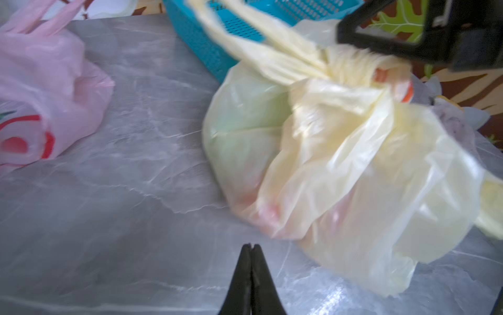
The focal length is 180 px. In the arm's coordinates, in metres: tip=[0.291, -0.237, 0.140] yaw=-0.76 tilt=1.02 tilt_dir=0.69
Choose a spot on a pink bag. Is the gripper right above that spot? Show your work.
Pink bag: at (56, 90)
Spot straight below the gripper: (228, 261)
Gap right in the picture ~ -0.183 m
Gap up in the picture ~ 0.133 m
Picture right, in the arm's axes = (cos(yaw), sin(yaw)) = (cos(-0.76), sin(-0.76)) = (0.725, -0.689)
Picture up, in the arm's axes = (-sin(yaw), cos(yaw)) = (0.689, 0.725)
Move = gap right * picture right + gap up * picture up = -0.183 * (0.725, -0.689) + 0.133 * (0.689, 0.725) = (-0.041, 0.223) m
Target = tip + move = (0.291, -0.237) + (-0.041, 0.223) = (0.250, -0.014) m
Distance to move = sqrt((-0.041)**2 + 0.223**2) = 0.227 m
Lined up (within 0.02 m)? 0.227 >= 0.02, so no
